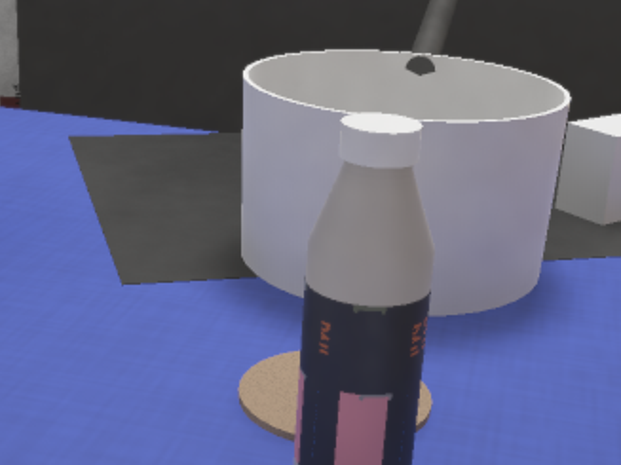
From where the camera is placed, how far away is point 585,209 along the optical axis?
818 mm

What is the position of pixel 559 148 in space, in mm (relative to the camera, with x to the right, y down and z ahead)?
(147, -49, 658)

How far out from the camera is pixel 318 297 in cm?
41.7

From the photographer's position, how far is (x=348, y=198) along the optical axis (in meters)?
0.41

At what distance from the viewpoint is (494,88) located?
755mm

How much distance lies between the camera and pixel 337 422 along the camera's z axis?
1.398 feet

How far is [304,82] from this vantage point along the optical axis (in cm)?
76.0

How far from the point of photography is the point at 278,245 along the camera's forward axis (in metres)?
0.65

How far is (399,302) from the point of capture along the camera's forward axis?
1.345 ft

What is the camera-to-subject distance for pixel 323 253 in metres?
0.41

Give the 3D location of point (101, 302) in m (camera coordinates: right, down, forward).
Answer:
(-0.119, 0.040, 0.625)
